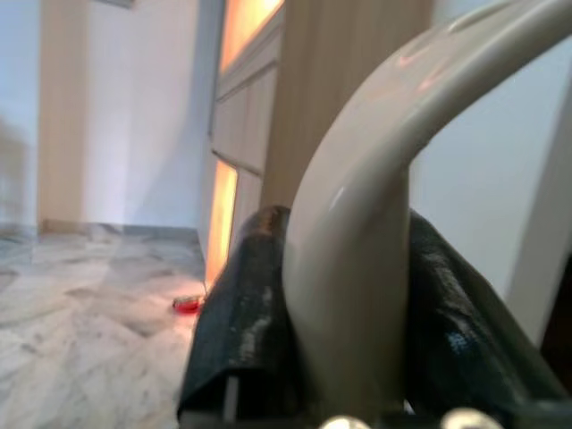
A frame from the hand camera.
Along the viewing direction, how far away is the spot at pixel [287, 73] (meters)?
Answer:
0.937
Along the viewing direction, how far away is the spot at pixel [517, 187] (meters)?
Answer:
0.803
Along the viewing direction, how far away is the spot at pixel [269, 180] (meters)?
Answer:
0.978
